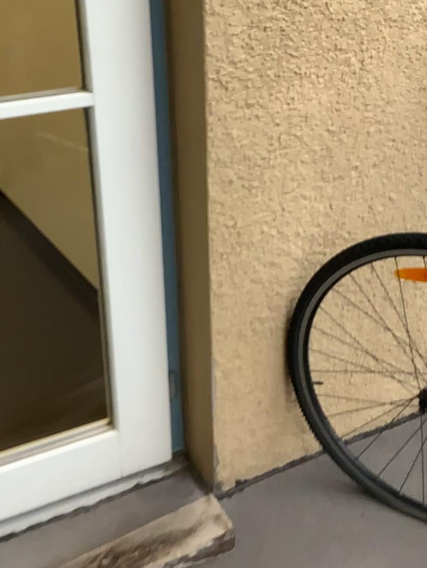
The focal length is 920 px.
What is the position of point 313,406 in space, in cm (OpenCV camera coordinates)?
(23, 27, 207)

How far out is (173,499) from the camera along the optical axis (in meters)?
2.07

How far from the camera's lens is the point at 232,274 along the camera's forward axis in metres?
1.92

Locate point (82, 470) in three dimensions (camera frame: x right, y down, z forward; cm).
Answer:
(-29, 42, 209)

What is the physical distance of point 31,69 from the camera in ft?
10.5

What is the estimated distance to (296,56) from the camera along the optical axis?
1.76m

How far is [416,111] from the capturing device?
196cm

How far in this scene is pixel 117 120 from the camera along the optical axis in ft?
5.98

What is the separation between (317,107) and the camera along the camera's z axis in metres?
1.83

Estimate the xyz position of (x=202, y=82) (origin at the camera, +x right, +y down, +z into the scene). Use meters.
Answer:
(-0.02, -0.38, 1.69)

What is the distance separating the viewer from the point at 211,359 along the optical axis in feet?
6.54

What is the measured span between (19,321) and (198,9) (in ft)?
4.84

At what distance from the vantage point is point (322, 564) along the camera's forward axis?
189 cm

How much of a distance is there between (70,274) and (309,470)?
1266 millimetres
